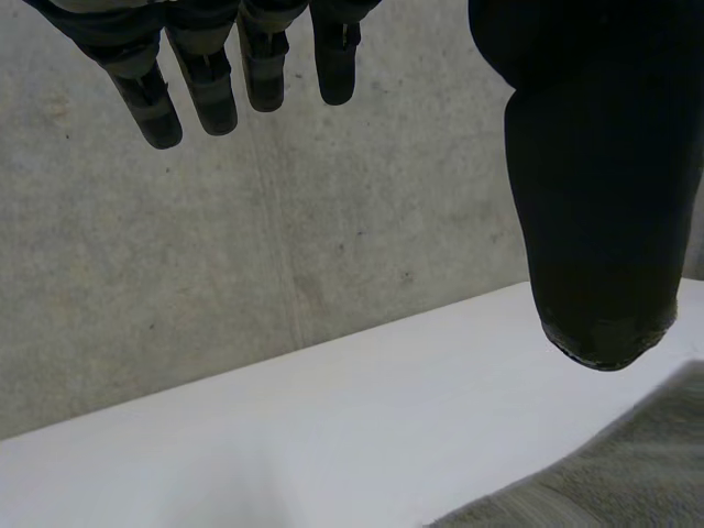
Q: The spot at column 317, row 453: less than 7 inches from camera?
A: no
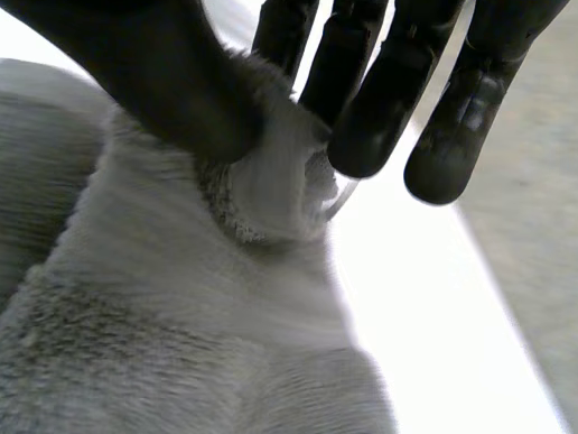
Q: The spot at column 464, row 204: less than 10 inches from camera?
A: no
